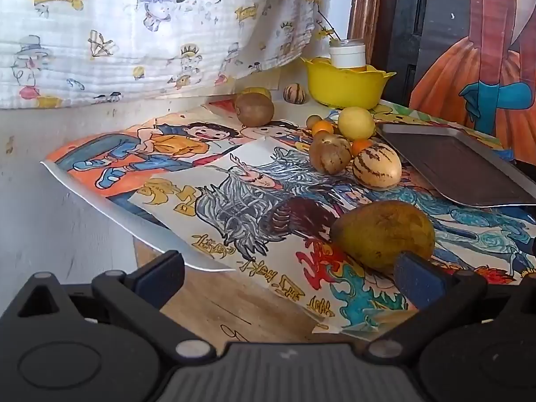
Query: With sorted(objs, key=lambda o: -o.x), would the grey metal tray at pixel (467, 173) appear after or before a detection at the image's centre column?
Result: Before
Query: If I push the grey metal tray at pixel (467, 173) from its left side, will it move toward the centre or away from the centre of the photo?
Result: Away from the centre
